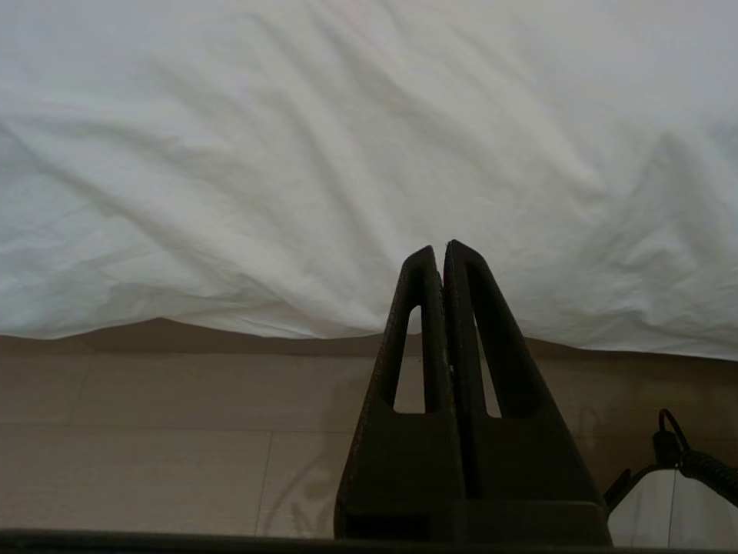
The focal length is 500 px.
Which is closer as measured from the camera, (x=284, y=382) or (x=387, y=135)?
(x=387, y=135)

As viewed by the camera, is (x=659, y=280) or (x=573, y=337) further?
(x=573, y=337)

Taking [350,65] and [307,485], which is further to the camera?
[307,485]

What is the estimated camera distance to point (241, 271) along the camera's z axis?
372 millimetres

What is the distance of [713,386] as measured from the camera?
2.514 ft

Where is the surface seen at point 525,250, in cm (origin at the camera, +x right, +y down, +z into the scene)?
(11.0, -1.8, 34.5)

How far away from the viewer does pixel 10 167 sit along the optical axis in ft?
1.241

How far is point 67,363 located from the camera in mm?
889

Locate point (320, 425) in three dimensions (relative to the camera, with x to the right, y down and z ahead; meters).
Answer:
(-0.073, 0.232, 0.787)

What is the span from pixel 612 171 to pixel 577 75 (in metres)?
0.066

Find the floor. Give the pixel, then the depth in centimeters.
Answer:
(181, 395), 83.6 centimeters

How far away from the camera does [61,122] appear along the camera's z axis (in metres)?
0.359

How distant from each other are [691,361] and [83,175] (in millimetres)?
875

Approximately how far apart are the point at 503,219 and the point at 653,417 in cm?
59.8

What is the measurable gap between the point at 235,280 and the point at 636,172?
0.289 meters

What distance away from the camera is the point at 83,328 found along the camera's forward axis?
17.56 inches

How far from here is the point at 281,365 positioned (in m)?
0.849

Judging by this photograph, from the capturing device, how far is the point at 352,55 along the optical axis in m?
0.343
